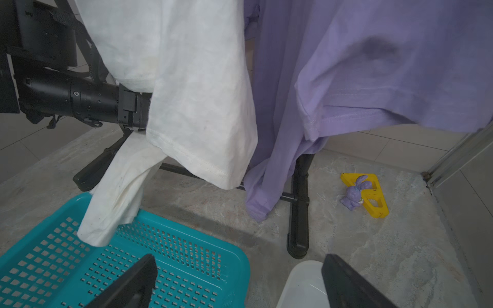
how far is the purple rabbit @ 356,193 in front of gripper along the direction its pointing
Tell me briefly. The gripper's remaining advance to be level with the purple rabbit @ 356,193 is 0.272 m.
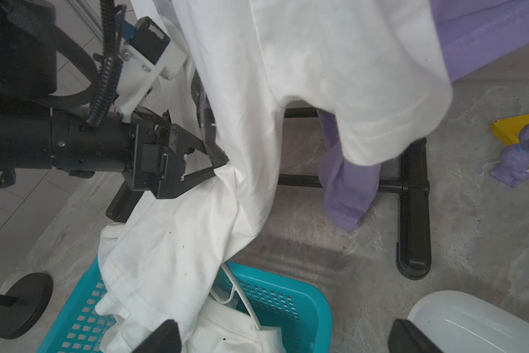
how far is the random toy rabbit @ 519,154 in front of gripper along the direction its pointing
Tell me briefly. The gripper's remaining advance to be level with the random toy rabbit @ 519,154 is 0.248 m.
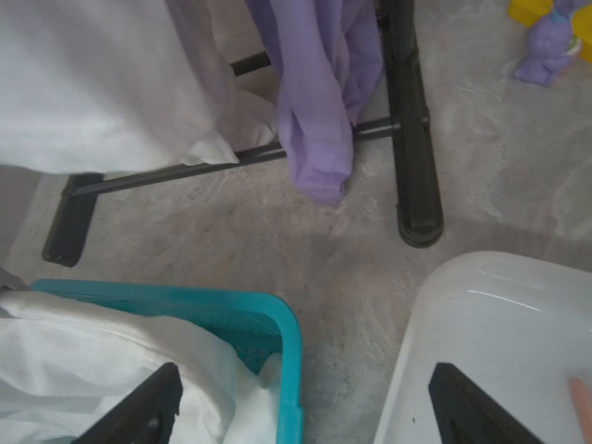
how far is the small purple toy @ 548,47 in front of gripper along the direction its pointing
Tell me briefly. The gripper's remaining advance to be level with the small purple toy @ 548,47 is 0.210 m.
